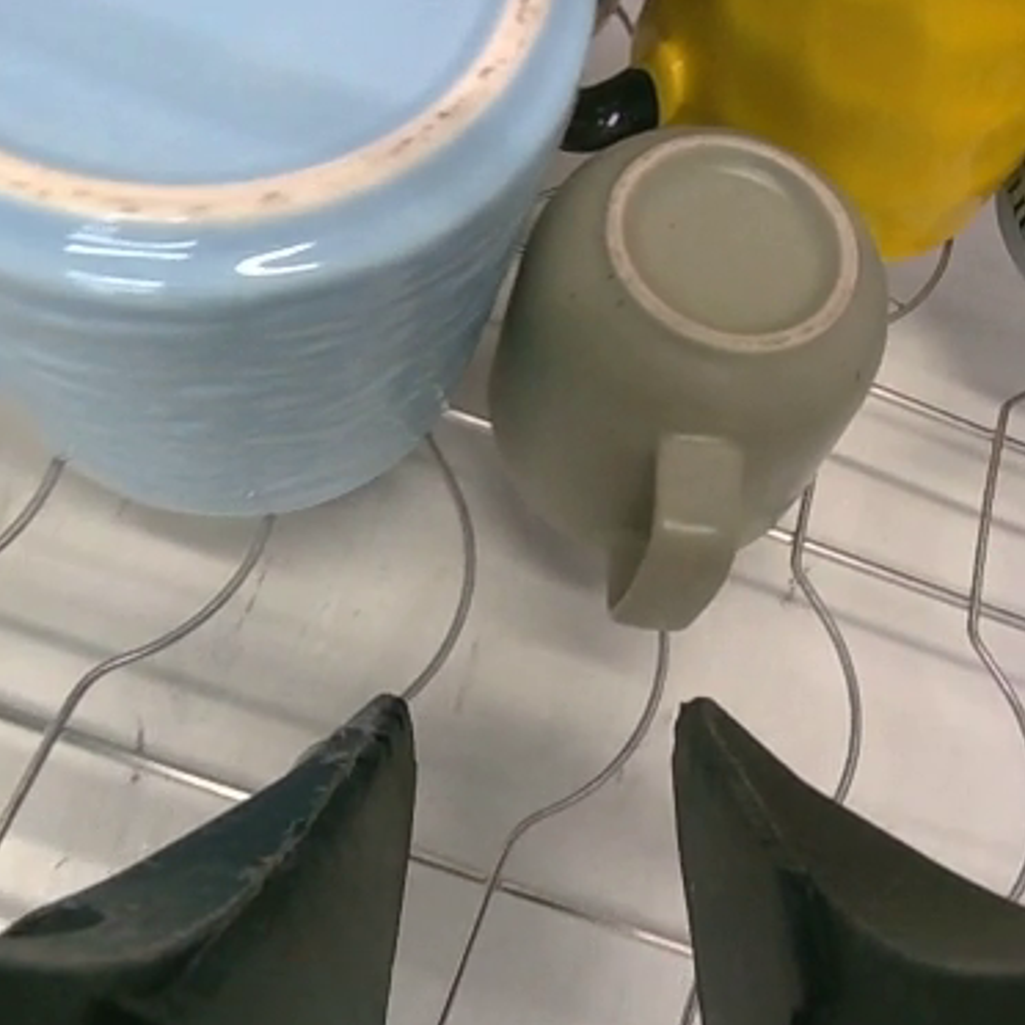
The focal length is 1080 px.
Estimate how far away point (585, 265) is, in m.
0.162
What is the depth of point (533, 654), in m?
0.238
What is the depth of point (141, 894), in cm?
8.0
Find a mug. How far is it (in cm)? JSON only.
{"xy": [695, 323], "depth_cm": 15.8}
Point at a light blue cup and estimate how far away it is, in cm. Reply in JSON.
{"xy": [199, 180], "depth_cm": 11.2}
